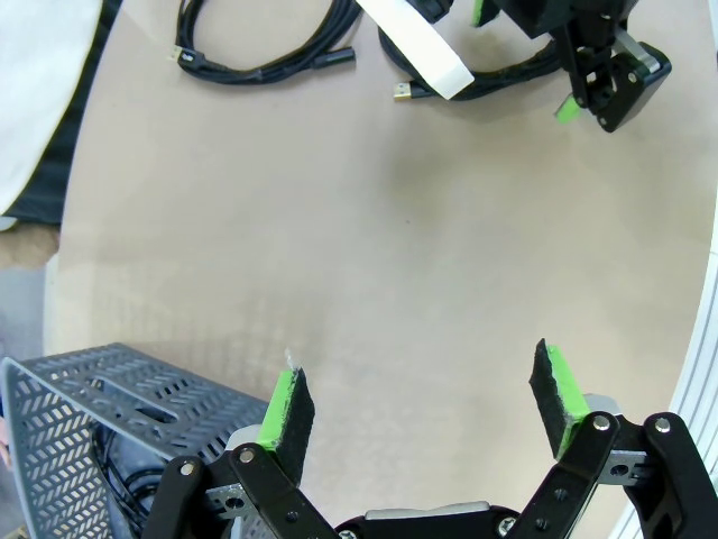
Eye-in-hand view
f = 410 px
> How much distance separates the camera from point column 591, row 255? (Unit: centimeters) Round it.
Maybe 27 centimeters.
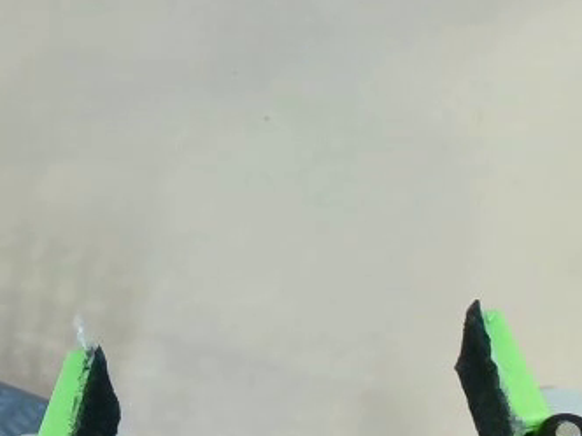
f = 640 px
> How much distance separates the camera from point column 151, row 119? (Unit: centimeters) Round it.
Maybe 29 centimeters.
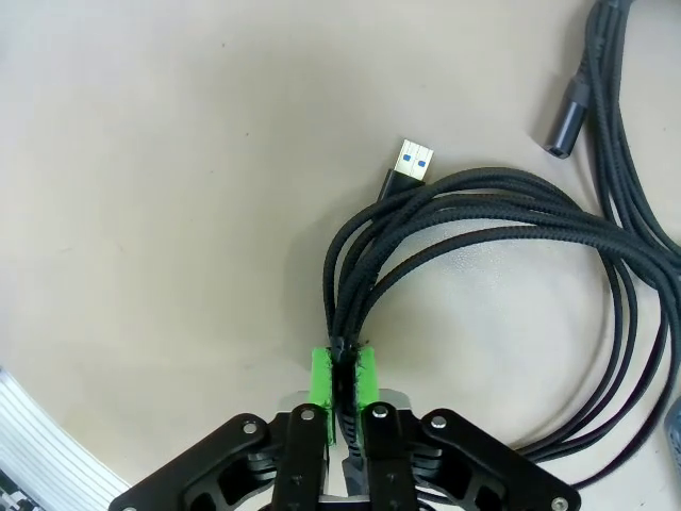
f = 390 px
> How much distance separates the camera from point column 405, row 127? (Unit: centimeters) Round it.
Maybe 14 centimeters.
